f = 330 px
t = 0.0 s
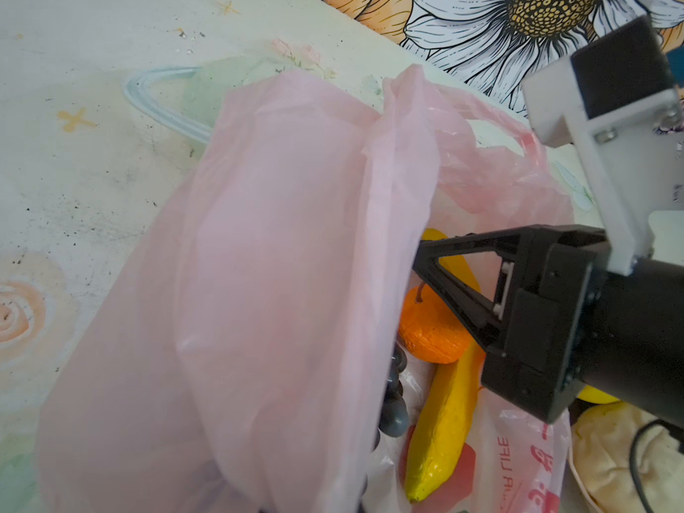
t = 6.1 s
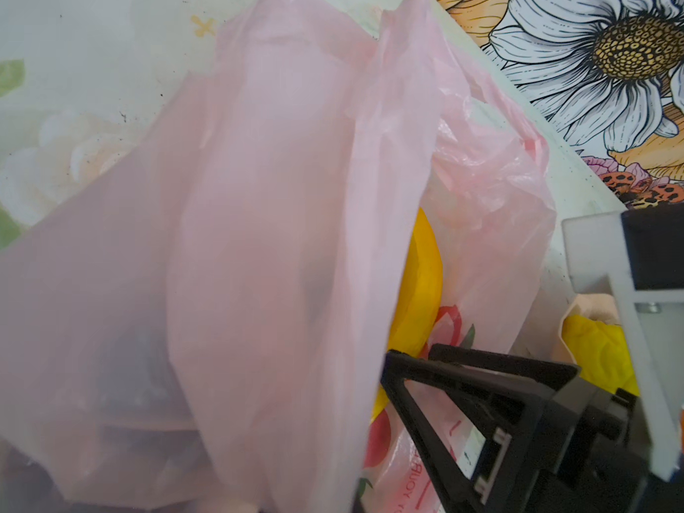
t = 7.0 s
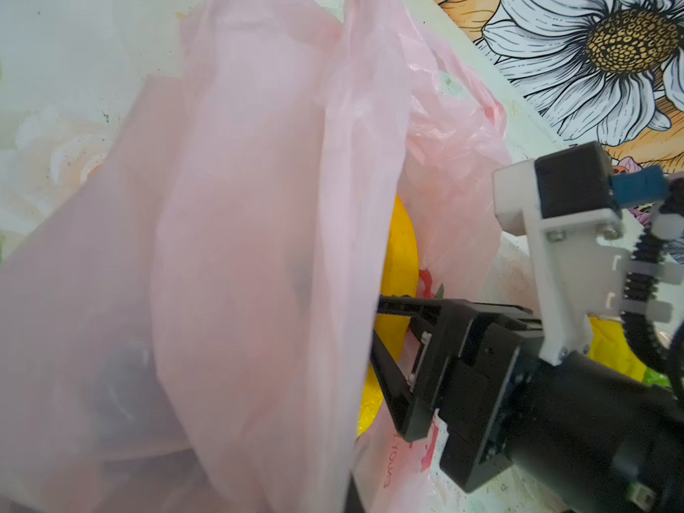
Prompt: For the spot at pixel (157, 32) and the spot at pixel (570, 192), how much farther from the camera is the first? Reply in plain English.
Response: The depth gap between the spot at pixel (570, 192) and the farther spot at pixel (157, 32) is 50 mm.

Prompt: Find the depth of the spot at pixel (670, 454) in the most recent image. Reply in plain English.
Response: The z-distance from the camera to the spot at pixel (670, 454) in the most recent image is 129 mm.

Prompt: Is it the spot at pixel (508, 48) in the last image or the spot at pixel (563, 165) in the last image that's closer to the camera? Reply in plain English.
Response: Comparing the spot at pixel (508, 48) in the last image and the spot at pixel (563, 165) in the last image, the smaller distance from the camera belongs to the spot at pixel (563, 165) in the last image.

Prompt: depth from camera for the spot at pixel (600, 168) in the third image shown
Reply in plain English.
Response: From the lens, the spot at pixel (600, 168) in the third image shown is about 154 mm away.

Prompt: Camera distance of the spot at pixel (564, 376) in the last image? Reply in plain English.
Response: The depth of the spot at pixel (564, 376) in the last image is 153 mm.

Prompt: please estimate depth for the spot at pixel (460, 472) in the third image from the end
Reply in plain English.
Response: The estimated depth of the spot at pixel (460, 472) in the third image from the end from the camera is 222 mm.

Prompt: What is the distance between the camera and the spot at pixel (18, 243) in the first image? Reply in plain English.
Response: The depth at the spot at pixel (18, 243) in the first image is 172 mm.

